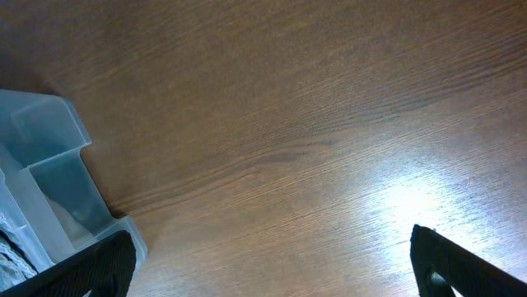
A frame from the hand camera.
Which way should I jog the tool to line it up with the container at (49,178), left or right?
Left.
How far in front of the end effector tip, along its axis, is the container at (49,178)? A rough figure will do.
~167 millimeters.
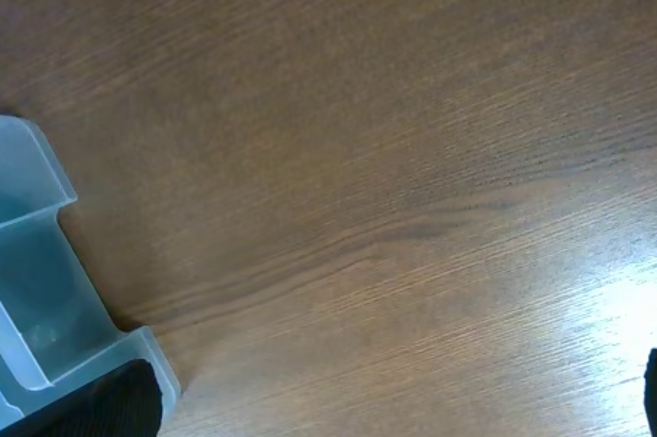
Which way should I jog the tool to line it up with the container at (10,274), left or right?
Left.
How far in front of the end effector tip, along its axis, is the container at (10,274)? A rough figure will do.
~164 millimeters.
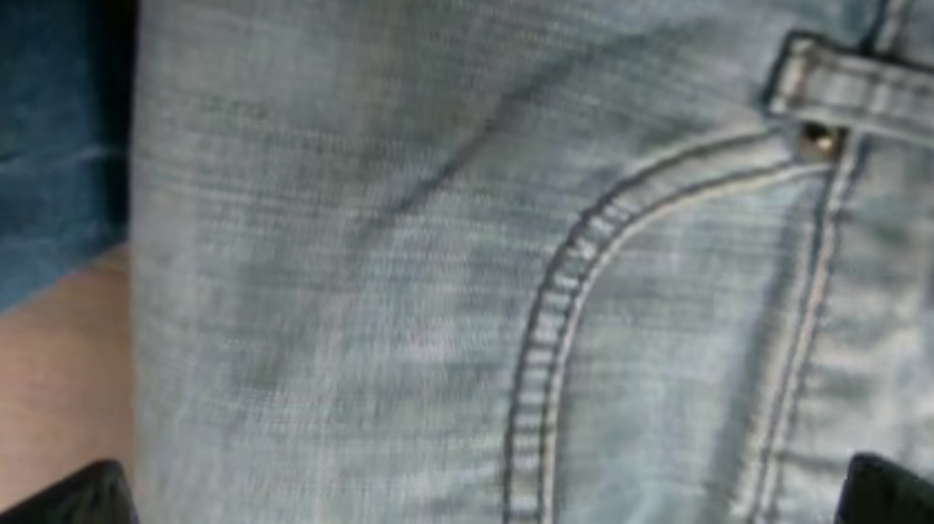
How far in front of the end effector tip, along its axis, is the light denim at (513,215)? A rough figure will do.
~40 millimeters.
